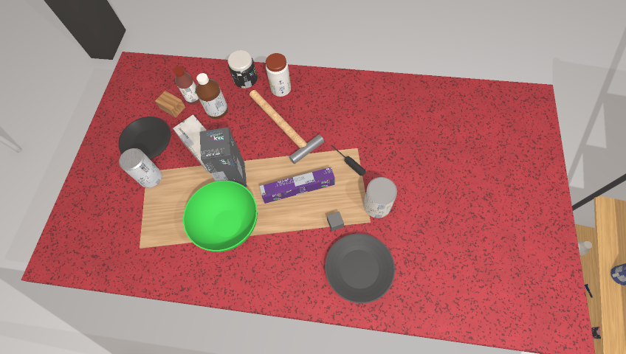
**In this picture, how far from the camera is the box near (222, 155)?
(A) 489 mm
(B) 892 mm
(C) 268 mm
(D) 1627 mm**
(B) 892 mm

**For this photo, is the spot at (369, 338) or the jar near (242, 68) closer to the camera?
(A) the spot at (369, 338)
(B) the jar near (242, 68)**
(B) the jar near (242, 68)

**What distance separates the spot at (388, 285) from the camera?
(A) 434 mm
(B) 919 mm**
(B) 919 mm

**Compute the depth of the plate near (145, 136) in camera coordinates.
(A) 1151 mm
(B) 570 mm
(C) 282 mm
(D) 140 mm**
(A) 1151 mm

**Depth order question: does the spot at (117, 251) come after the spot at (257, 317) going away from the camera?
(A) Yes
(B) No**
(B) No

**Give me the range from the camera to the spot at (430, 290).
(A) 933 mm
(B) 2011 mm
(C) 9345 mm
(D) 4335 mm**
(A) 933 mm

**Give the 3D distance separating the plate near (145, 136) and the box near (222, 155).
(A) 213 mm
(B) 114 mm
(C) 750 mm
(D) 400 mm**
(D) 400 mm

